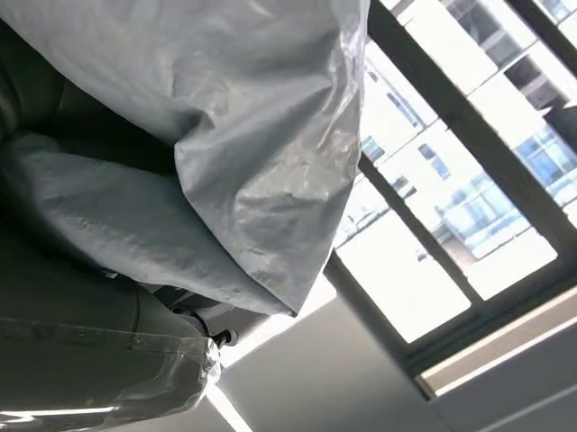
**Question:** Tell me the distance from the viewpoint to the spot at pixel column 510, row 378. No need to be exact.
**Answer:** 2.34 m

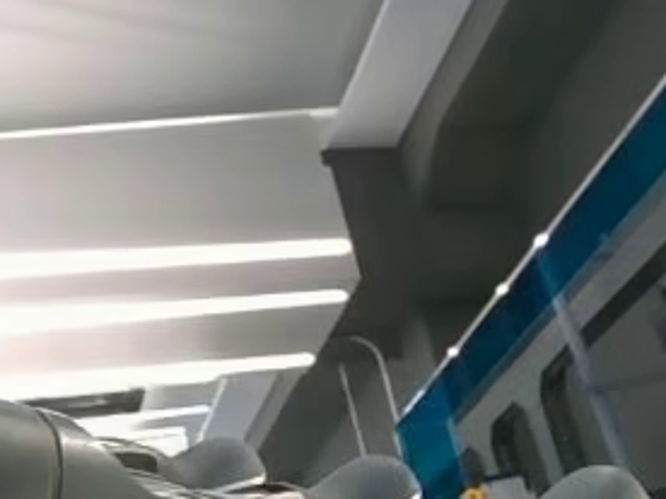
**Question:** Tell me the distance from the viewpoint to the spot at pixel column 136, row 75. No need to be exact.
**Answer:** 3.60 m

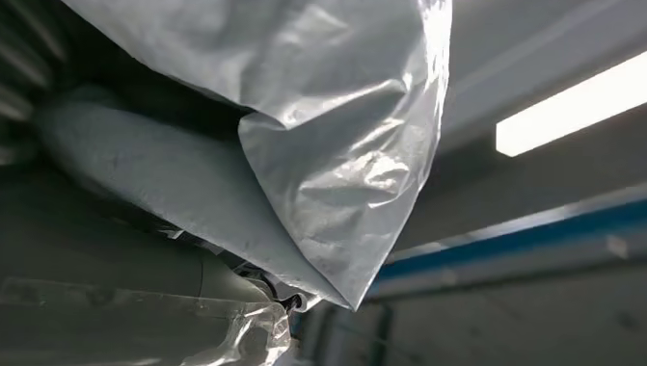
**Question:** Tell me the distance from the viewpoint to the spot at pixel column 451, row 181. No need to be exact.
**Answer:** 3.20 m

